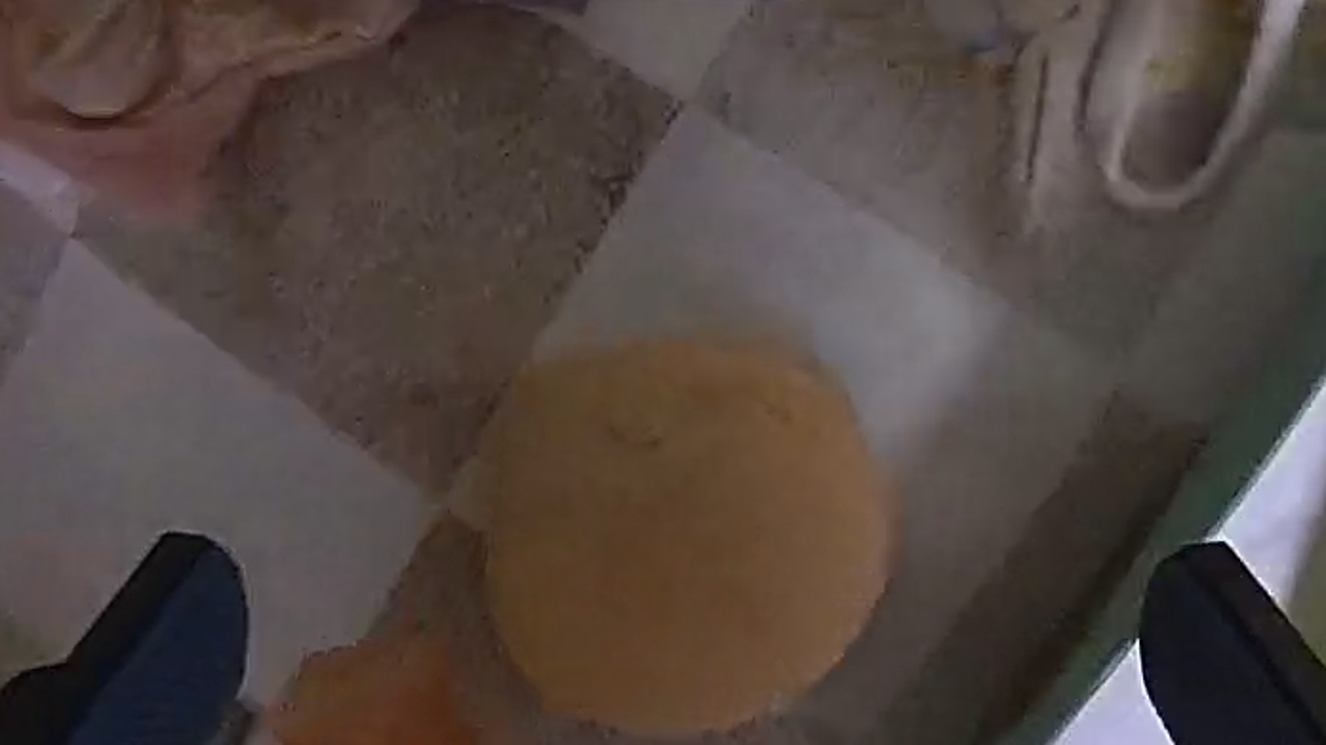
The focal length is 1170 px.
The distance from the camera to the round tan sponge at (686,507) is 0.139 meters.
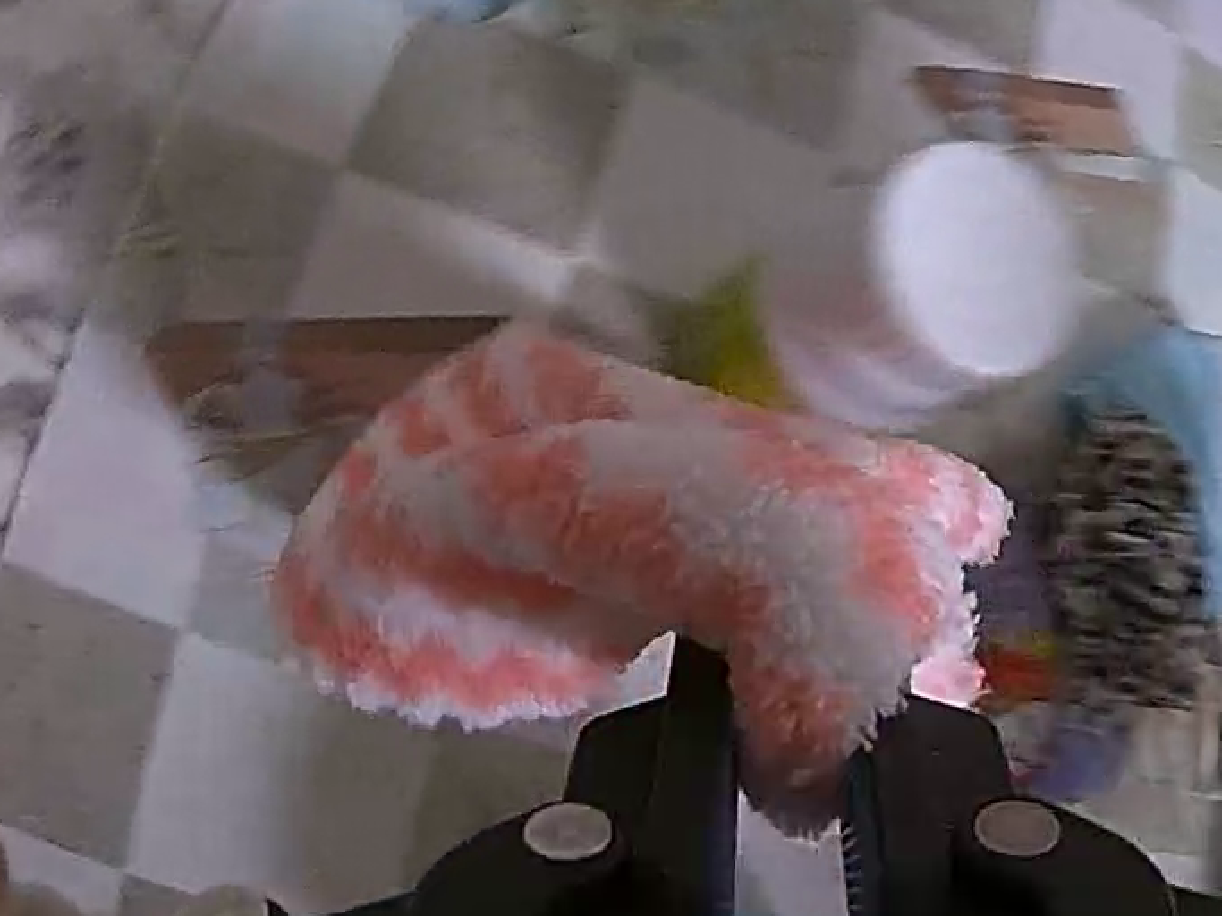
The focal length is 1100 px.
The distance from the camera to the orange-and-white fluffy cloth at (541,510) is 0.115 meters.
